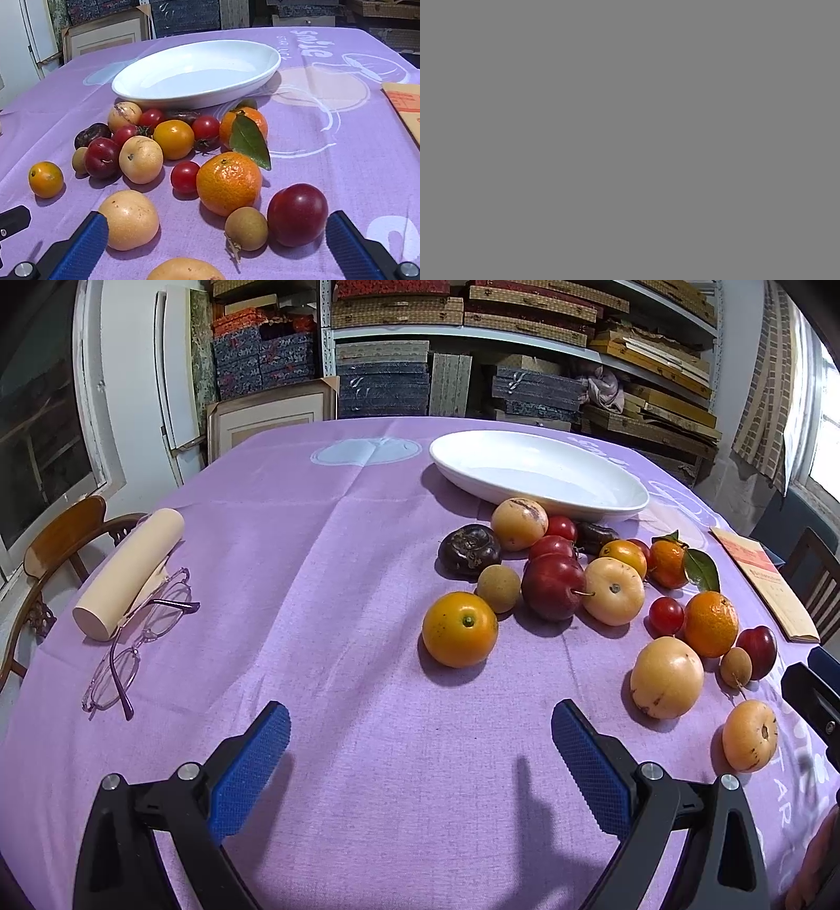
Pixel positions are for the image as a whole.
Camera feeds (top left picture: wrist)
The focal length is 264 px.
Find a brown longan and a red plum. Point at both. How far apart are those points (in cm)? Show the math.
Brown longan: at (246, 228), depth ~ 15.8 cm
Red plum: at (298, 213), depth ~ 14.8 cm
Offset across the image ~ 3.2 cm
Depth offset = 15.8 - 14.8 = 1.0 cm
Distance = sqrt(offset across the image**2 + depth offset**2) = sqrt(3.2**2 + 1.0**2) = 3.4 cm
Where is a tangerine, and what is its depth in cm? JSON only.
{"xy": [229, 184], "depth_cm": 17.5}
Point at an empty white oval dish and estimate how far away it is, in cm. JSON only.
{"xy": [197, 71], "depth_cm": 44.4}
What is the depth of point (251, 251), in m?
0.162
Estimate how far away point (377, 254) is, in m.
0.071
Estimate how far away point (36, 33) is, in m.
1.276
